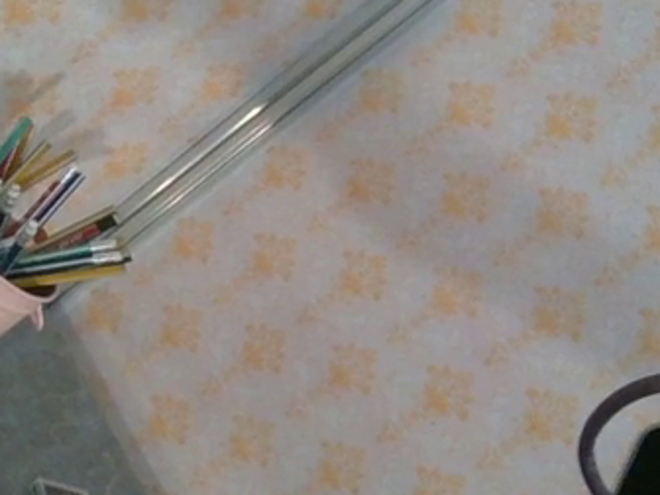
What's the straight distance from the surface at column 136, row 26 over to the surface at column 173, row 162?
0.192m or so.
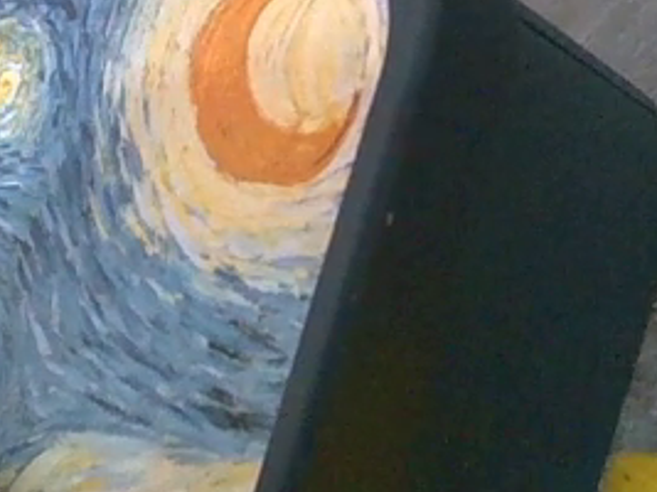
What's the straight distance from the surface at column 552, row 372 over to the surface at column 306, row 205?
0.042m or so.
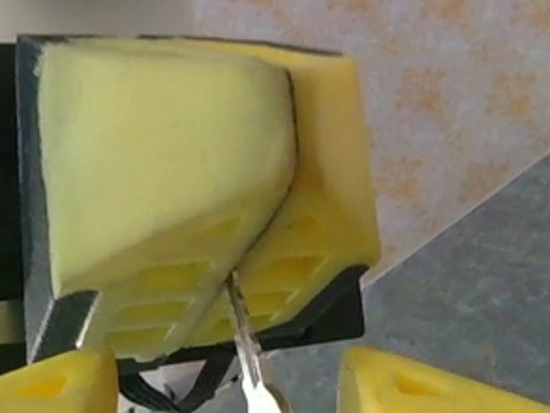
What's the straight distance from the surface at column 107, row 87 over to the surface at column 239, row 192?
0.023m or so.
